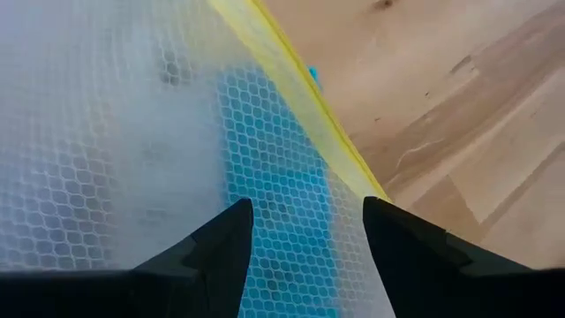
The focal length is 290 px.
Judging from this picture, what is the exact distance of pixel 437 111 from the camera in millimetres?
213

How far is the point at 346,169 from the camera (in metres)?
0.18

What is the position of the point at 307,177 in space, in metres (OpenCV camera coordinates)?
(0.013, 0.009, 0.167)

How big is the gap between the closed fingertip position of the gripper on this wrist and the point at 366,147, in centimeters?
9.8

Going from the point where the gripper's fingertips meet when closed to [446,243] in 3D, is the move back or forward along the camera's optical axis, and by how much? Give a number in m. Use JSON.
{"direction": "back", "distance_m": 0.041}

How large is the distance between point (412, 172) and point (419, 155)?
0.58 inches

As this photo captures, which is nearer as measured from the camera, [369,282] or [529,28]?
[369,282]

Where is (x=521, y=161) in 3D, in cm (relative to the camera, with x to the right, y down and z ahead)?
(19.2, 0.0, 23.0)

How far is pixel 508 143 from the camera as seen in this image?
229mm

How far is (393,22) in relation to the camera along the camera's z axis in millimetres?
213

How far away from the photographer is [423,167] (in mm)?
202

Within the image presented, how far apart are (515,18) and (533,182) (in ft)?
0.48

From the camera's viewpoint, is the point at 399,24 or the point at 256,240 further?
the point at 399,24

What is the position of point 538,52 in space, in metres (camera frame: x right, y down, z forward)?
(0.228, -0.098, 0.255)

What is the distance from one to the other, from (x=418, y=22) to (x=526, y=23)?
4.75 inches

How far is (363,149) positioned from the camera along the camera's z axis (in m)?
0.19

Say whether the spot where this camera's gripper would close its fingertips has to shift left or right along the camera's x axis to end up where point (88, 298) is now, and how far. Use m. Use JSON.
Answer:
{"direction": "left", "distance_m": 0.035}

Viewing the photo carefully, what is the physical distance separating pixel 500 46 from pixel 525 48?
0.03 m

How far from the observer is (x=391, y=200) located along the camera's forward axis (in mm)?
191

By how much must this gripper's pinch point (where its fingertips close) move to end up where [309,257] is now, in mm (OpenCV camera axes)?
(3, 34, 48)

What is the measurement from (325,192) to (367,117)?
63mm

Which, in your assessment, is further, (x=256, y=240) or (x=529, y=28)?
(x=529, y=28)

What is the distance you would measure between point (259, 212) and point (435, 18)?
20.8 cm

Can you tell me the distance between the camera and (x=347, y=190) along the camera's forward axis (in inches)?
6.93

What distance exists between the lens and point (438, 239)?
7.1 centimetres
